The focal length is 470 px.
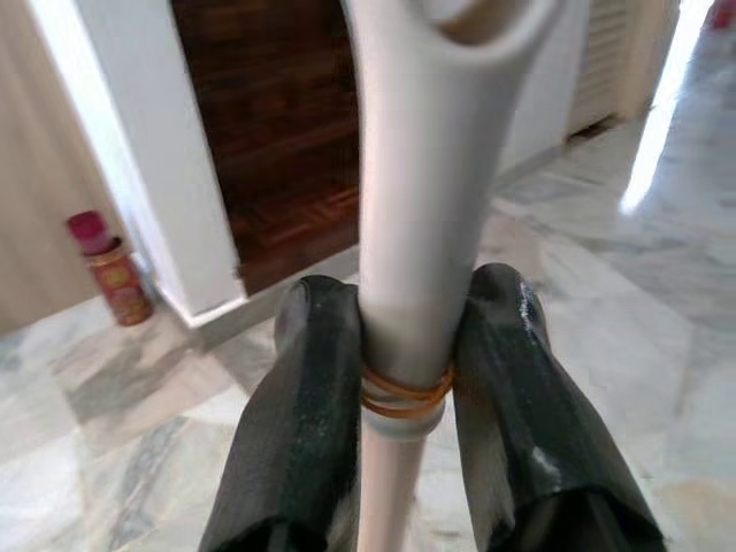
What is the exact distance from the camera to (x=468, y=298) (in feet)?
0.289

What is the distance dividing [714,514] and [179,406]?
3.363ft

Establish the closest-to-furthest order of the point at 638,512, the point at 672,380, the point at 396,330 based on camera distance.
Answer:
the point at 638,512
the point at 396,330
the point at 672,380

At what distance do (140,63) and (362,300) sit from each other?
906mm

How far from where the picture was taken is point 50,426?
0.995 metres

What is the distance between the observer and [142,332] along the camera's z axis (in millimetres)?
1214

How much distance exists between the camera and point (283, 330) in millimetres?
84

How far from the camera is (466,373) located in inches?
3.13

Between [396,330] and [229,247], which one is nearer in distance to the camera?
[396,330]

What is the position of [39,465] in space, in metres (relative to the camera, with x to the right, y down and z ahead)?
(-0.653, 0.383, 0.925)

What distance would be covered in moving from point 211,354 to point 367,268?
3.746ft

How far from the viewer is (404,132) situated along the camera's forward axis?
0.213ft

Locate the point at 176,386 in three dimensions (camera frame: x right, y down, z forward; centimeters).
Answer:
(-44.0, 26.2, 106.1)

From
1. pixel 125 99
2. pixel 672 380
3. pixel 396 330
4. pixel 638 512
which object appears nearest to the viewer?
pixel 638 512

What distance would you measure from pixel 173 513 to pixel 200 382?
11.61 inches

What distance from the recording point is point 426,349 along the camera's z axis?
8.5 centimetres

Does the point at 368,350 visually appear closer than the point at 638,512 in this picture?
No

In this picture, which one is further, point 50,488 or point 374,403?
point 50,488

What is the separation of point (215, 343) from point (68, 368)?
355mm

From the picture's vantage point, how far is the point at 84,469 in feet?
2.986

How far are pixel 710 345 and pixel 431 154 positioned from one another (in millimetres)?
1273

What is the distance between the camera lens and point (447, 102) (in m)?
0.064

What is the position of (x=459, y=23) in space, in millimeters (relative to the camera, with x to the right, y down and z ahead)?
(12, -34, 65)
